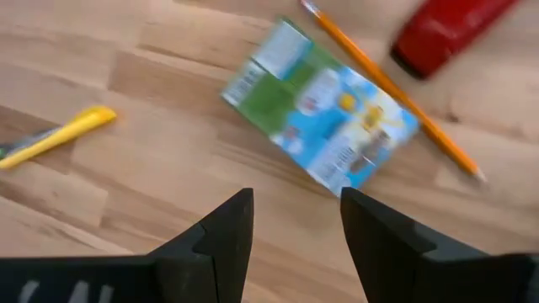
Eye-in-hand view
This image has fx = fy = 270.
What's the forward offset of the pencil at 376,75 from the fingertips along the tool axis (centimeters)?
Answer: 11.0 centimeters.
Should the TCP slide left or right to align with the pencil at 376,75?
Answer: Right.
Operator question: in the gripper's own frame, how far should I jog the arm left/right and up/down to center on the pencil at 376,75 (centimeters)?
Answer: Right: 6.4 centimeters / up: 3.8 centimeters.
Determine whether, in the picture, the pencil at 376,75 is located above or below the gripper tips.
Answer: Above.
